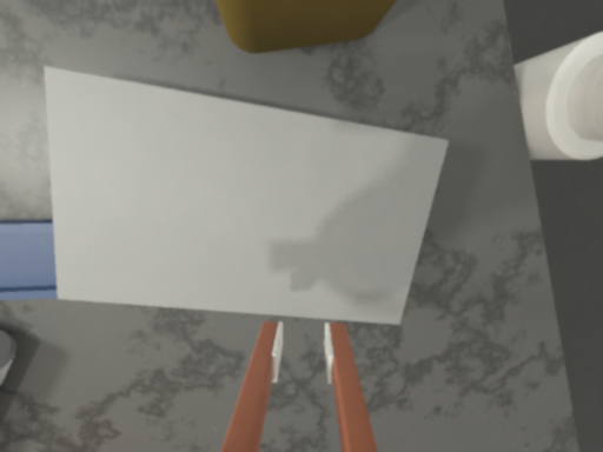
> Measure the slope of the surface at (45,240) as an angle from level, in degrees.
0 deg.
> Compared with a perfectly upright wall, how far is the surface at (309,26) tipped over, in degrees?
0 deg.
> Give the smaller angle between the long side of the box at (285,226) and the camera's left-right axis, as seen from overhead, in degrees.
9 deg.
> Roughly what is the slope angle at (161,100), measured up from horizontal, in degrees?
0 deg.
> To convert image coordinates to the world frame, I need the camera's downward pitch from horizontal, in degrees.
75 deg.
